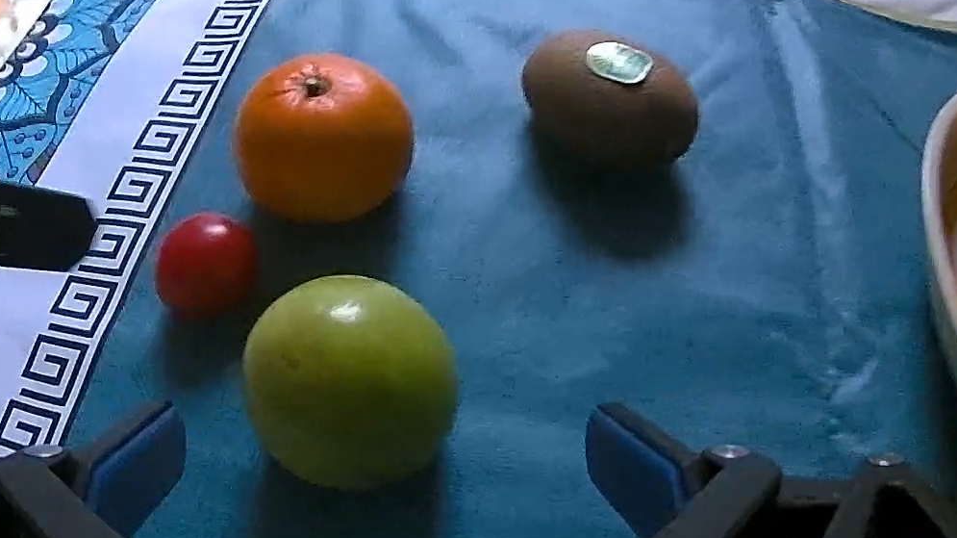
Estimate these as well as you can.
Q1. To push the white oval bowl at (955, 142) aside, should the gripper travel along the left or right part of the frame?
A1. right

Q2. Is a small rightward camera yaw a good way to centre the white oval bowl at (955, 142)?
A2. yes

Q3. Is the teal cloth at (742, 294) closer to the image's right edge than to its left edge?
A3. yes

